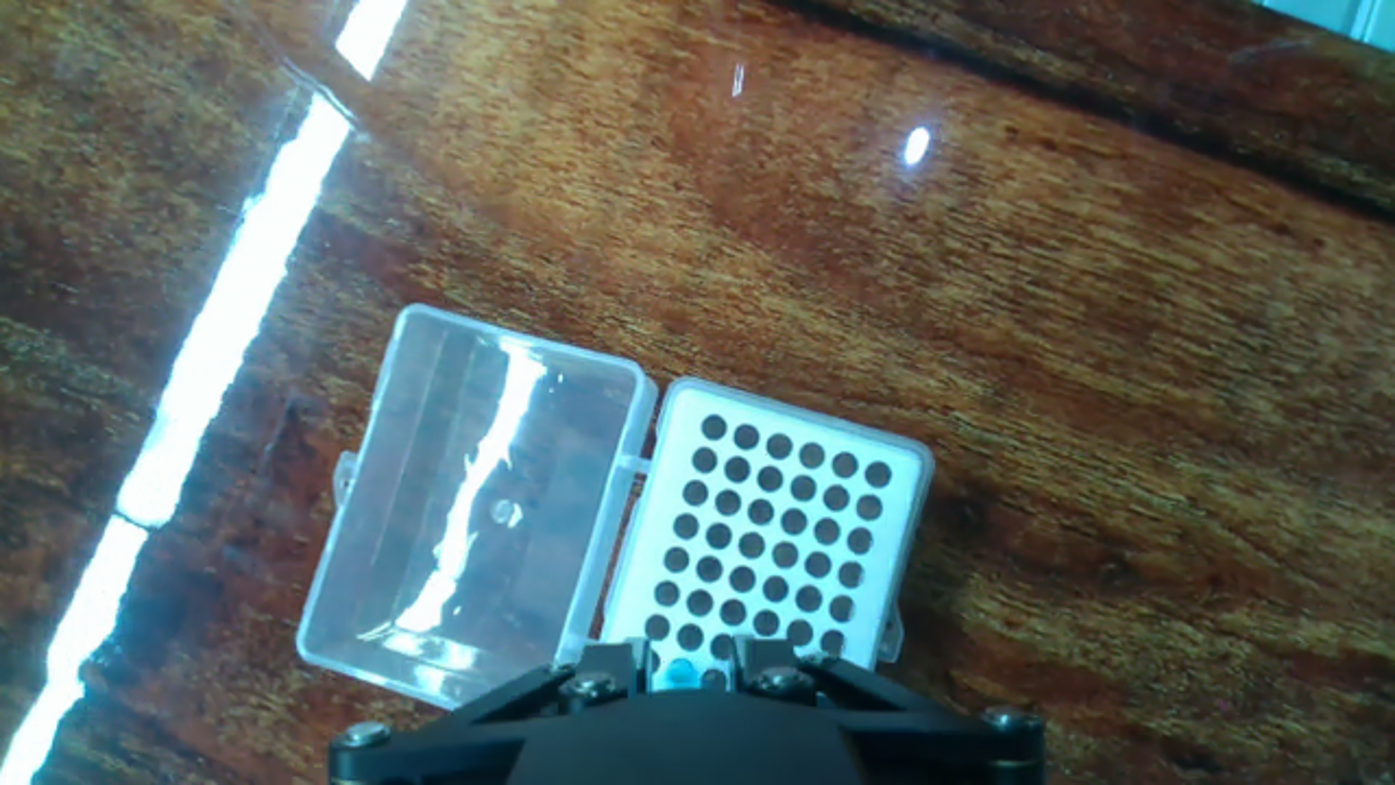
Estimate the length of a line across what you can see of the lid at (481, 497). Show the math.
Real span ≈ 13.1 cm
Opposite edges: (424, 698), (527, 337)
Apparent span = √((527 − 424)² + (698 − 337)²) = 375 px
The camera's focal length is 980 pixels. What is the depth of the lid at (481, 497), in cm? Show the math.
Depth = focal length × real span / apparent span = 980 × 13.1 / 375 = 34.2 cm
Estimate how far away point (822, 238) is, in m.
0.364
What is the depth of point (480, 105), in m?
0.369
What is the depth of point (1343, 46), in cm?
36.8
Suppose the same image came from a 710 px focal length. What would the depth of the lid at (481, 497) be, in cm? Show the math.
Depth = focal length × real span / apparent span = 710 × 13.1 / 375 = 24.8 cm
